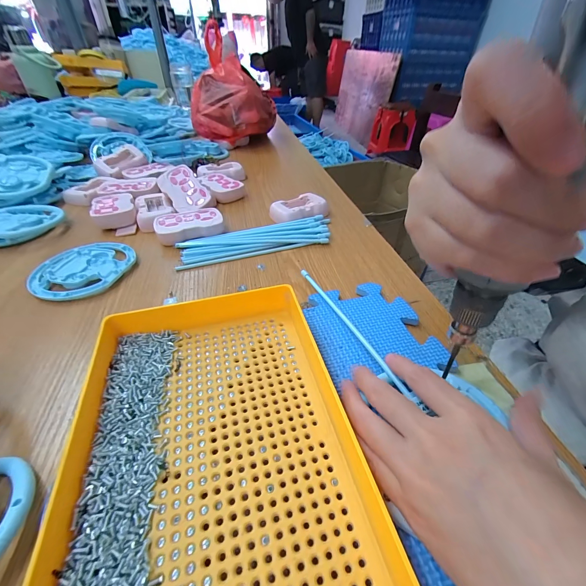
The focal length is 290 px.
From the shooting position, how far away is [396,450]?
14.7 cm

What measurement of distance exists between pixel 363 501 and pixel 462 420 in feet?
0.22

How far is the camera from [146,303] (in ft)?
1.01

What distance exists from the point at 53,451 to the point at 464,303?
0.885ft

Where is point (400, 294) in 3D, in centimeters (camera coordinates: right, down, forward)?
(12.0, 0.1, 31.7)

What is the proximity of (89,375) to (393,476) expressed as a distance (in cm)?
20.4

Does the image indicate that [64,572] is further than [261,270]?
No

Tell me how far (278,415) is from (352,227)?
31.5 cm

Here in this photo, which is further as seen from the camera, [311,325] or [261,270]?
[261,270]

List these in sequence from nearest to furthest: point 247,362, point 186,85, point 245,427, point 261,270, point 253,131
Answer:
point 245,427 < point 247,362 < point 261,270 < point 253,131 < point 186,85

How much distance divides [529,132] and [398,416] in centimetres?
13.7

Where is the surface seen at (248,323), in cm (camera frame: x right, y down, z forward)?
(-3.9, 2.7, 26.2)

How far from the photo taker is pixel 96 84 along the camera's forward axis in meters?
1.24

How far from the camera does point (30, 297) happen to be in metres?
0.30

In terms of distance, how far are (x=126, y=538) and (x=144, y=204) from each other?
415 millimetres

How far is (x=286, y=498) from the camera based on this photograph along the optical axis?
0.514 ft

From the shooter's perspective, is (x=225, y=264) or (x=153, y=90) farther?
(x=153, y=90)

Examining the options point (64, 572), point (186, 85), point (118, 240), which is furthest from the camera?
point (186, 85)

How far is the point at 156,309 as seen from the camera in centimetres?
23.3

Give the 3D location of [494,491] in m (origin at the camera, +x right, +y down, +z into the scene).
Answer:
(0.085, 0.083, 0.118)

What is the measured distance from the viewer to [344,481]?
161 mm

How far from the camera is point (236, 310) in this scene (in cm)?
25.4

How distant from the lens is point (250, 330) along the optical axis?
0.25 m
